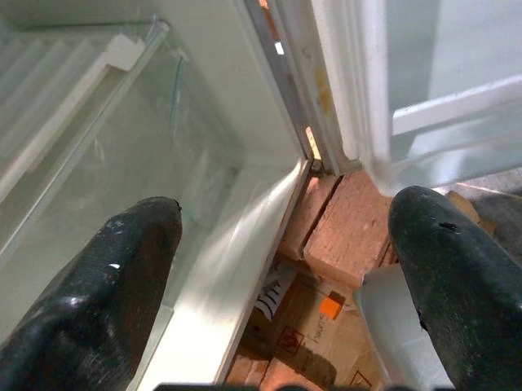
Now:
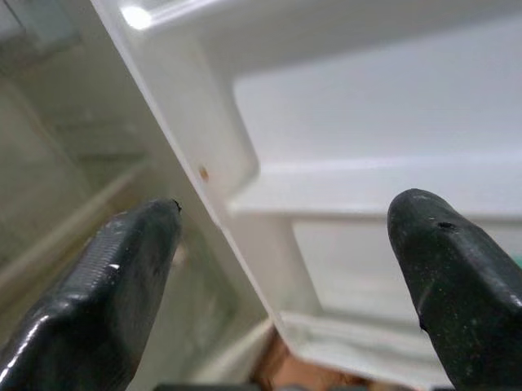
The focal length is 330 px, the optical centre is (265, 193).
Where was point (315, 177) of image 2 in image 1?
out of view
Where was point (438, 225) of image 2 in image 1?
on the gripper
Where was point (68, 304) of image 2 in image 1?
on the gripper
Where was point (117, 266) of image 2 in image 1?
on the gripper
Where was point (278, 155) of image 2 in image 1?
out of view
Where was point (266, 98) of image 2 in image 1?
out of view
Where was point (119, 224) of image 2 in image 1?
on the gripper
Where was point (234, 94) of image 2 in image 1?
out of view
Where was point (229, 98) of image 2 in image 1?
out of view
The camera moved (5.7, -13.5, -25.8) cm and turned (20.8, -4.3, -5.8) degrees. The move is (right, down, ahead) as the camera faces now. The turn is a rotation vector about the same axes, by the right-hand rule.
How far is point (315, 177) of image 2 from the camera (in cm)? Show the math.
Match in image 1: out of view, so can't triangulate
Depth ≈ 38.2 cm
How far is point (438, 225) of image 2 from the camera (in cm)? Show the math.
Match in image 1: it moves with the camera, so can't triangulate
Depth ≈ 7.4 cm
